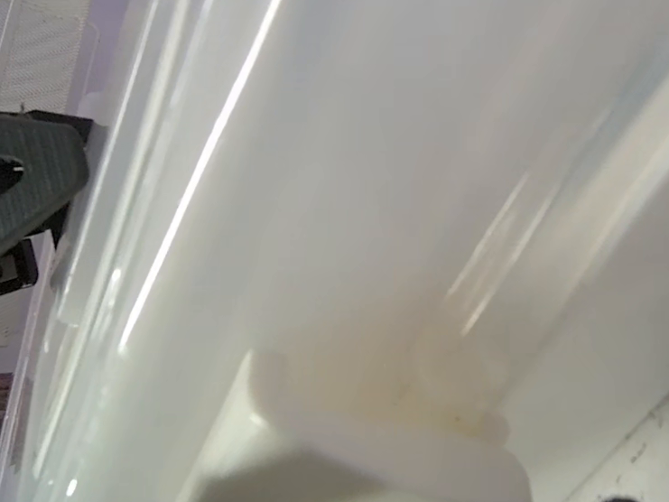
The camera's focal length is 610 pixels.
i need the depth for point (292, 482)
Approx. 9.3 cm
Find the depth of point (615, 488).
Approx. 15.7 cm
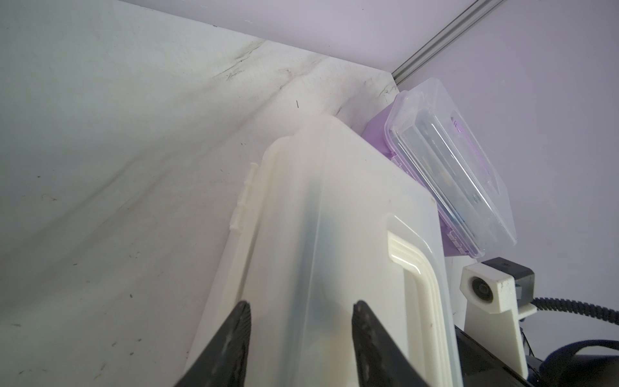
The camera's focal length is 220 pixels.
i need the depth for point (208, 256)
Approx. 18.1 cm
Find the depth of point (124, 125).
Approx. 17.1 cm
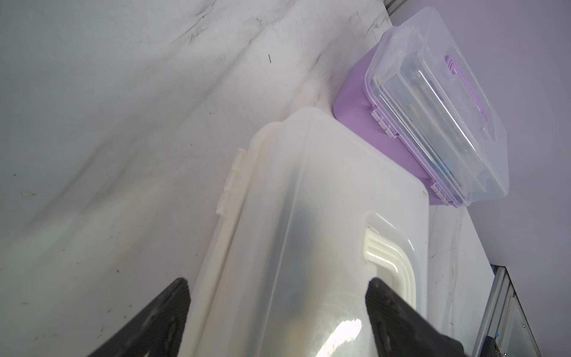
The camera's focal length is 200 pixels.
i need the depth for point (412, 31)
Approx. 26.1 cm
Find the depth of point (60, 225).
Approx. 14.8 cm
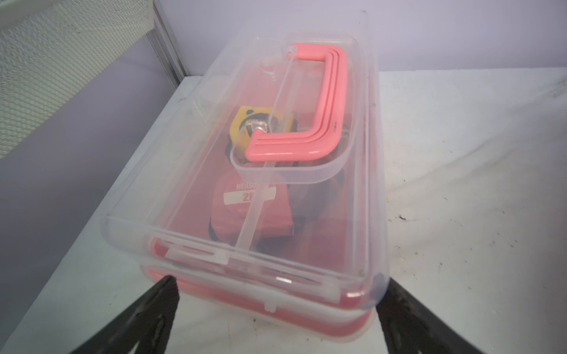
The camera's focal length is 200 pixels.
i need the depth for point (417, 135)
Approx. 26.7 cm
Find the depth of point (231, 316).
Approx. 17.5 cm
